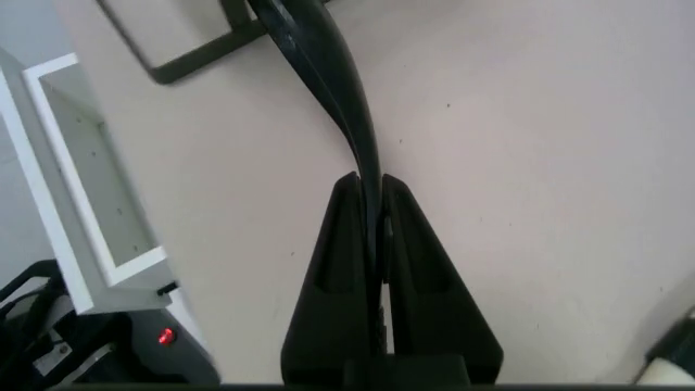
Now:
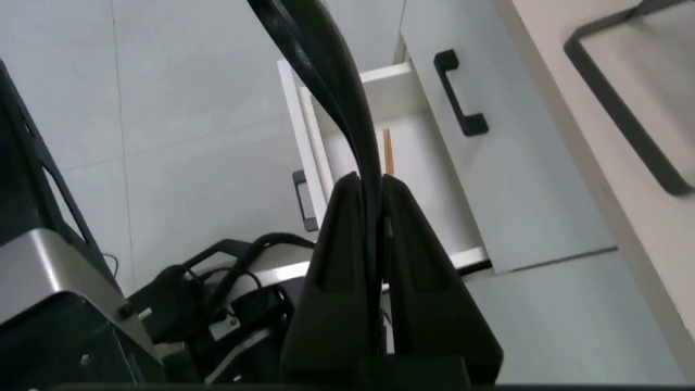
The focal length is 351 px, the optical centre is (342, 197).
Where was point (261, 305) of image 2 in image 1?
[93, 323]
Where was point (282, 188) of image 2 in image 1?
hidden
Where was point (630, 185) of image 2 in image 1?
[104, 81]
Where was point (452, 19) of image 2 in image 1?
out of view
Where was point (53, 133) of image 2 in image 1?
out of view
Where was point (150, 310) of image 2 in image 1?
out of view
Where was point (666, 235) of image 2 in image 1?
[135, 128]
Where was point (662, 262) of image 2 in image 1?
[126, 160]
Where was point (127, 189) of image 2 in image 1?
out of view
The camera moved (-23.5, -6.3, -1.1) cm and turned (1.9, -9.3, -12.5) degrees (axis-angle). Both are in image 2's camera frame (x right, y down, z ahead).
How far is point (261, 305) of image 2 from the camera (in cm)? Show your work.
Match in image 1: (93, 323)
Lens distortion: small
With the camera's turn undone = (93, 323) rotated by (-1.9, 9.3, 12.5) degrees = (148, 277)
Disparity in x = 148 - 261 = -113 px
Pixels from centre = 148 - 342 = -194 px
Depth = (focal length * move right - pixels from centre * move ahead) / disparity = (351 * (-23.5) - (-194) * (-1.1)) / (-113) = (-8248.5 - 213.4) / (-113) = -8461.9 / (-113) = 74.9 cm
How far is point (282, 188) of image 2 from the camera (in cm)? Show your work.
Match in image 1: hidden, so can't triangulate
Estimated depth ~ 102.0 cm
